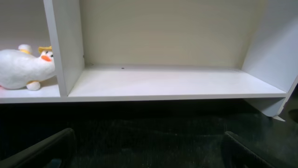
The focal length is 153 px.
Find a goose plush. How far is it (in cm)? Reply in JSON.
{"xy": [23, 70], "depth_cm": 28.0}
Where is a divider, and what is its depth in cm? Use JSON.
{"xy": [63, 46], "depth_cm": 27.3}
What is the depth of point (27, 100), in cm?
28.4
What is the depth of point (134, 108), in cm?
43.9
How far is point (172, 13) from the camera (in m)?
0.43
